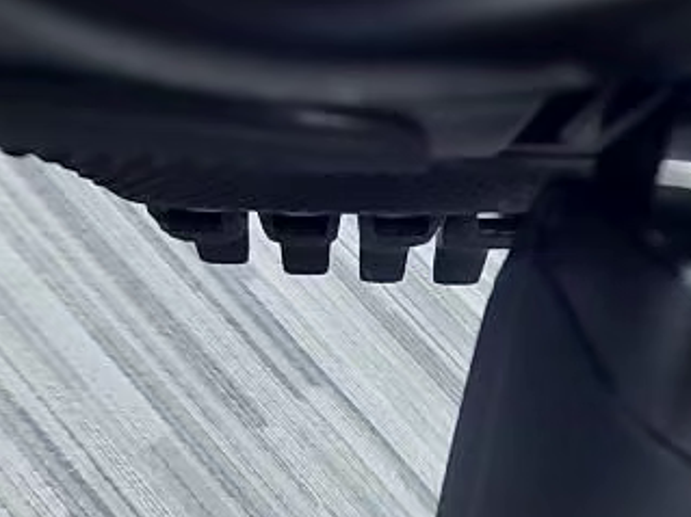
How far into the scene is the spot at pixel (98, 325), counting from the camera? Roughly is fine. Answer in a sentence. The distance from the camera to the spot at pixel (98, 325) is 628 mm.
is the camera less than 100 mm away from the spot at pixel (161, 59)
(Y/N) Y
So how far away from us is the spot at pixel (263, 431) in this picture? Roughly is fine. Answer in a sentence. Along the camera's viewing axis, the spot at pixel (263, 431) is 631 mm out.
What's the depth to the spot at pixel (228, 444)? Roughly is fine. Answer in a sentence. The spot at pixel (228, 444) is at a depth of 613 mm.
Please give distance of the spot at pixel (263, 431) from the spot at pixel (27, 178). Roughly is fine. Answer in a sentence. The spot at pixel (263, 431) and the spot at pixel (27, 178) sit about 356 mm from each other.
Find the distance between the spot at pixel (50, 329) and the camera. Roughly is fine. Answer in a sentence. The camera sees the spot at pixel (50, 329) at a depth of 612 mm.
